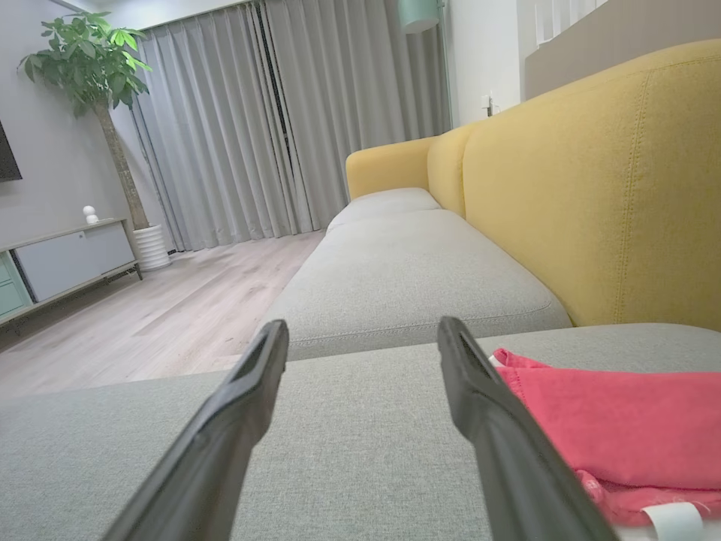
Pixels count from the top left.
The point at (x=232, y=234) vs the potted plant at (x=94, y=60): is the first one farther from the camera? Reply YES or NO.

YES

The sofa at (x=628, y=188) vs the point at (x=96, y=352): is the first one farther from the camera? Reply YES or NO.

NO

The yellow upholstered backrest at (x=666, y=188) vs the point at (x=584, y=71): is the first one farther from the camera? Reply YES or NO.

NO

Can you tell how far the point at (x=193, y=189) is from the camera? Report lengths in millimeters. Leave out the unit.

3706

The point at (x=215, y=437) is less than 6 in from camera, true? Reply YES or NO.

YES

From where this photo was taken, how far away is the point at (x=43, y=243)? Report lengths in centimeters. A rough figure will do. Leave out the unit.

209

